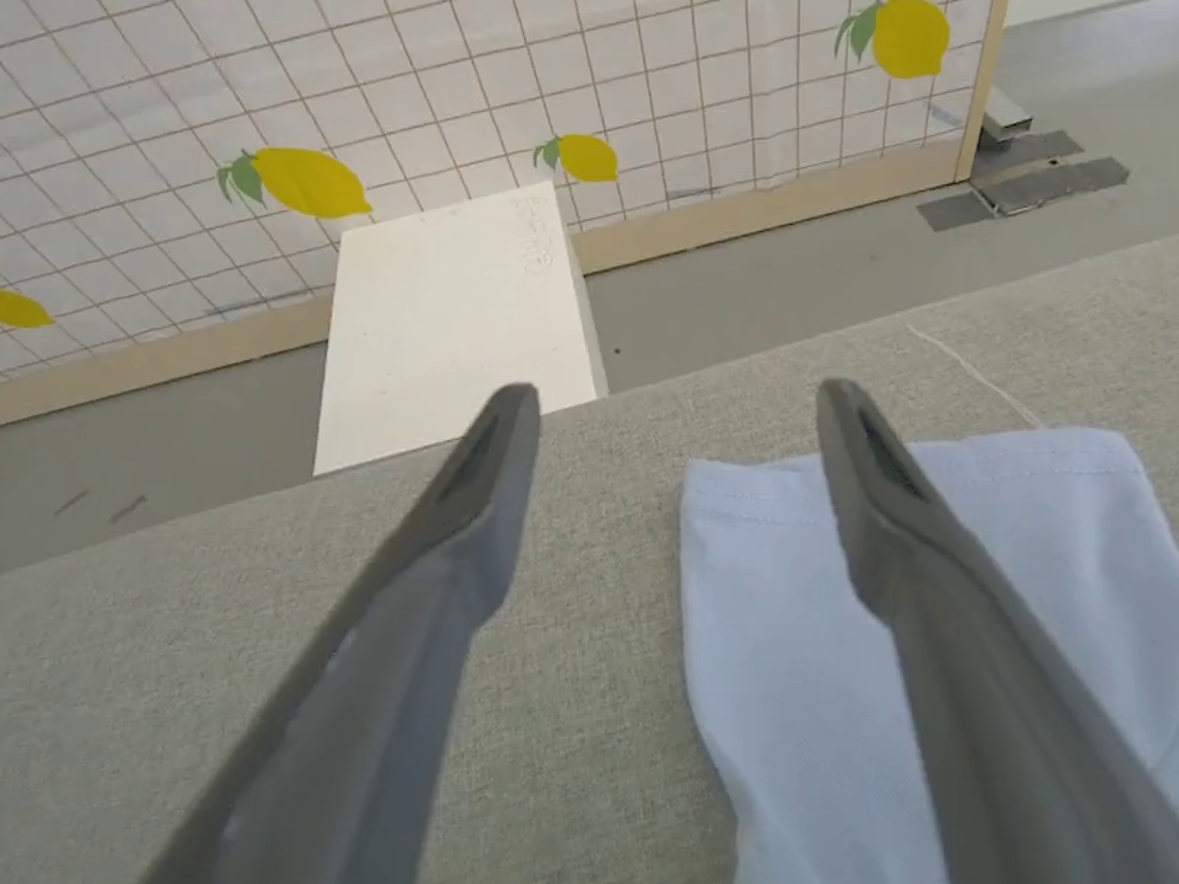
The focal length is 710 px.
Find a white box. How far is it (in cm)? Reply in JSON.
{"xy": [446, 322], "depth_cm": 62.6}
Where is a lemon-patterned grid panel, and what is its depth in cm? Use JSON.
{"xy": [307, 34], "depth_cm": 57.4}
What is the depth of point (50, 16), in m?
0.52
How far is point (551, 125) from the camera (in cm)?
68.5
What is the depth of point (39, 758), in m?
0.21
